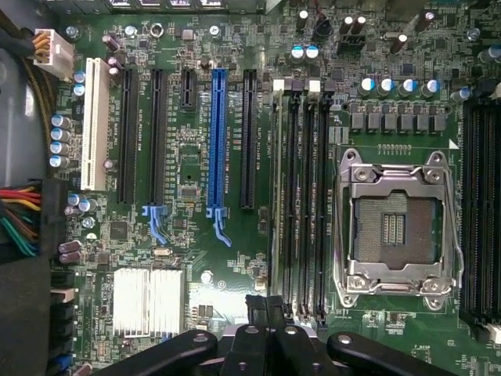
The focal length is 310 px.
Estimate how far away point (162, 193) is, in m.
0.21
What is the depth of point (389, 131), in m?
0.20
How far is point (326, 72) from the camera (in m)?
0.20
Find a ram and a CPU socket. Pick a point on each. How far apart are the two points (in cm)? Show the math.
Ram: pixel (276, 196), depth ≈ 20.3 cm
CPU socket: pixel (395, 227), depth ≈ 19.8 cm
Offset across the image ≈ 7.9 cm
Depth offset = 20.3 - 19.8 = 0.5 cm
Distance = sqrt(offset across the image^2 + depth offset^2) = sqrt(7.9^2 + 0.5^2) = 7.9 cm
